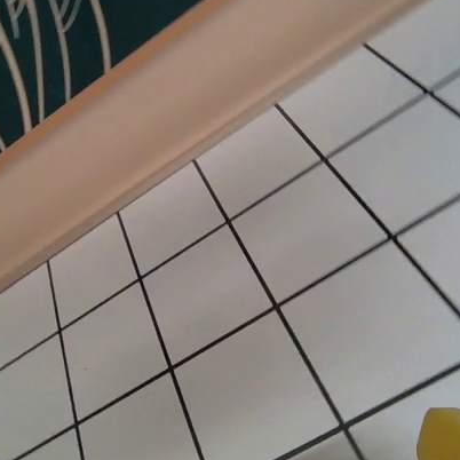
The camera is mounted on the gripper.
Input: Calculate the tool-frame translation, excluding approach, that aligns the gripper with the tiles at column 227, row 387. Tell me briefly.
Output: Move 2.5 centimetres to the right and 16.1 centimetres down.
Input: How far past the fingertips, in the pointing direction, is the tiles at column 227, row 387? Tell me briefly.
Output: The tiles at column 227, row 387: 19.3 centimetres.
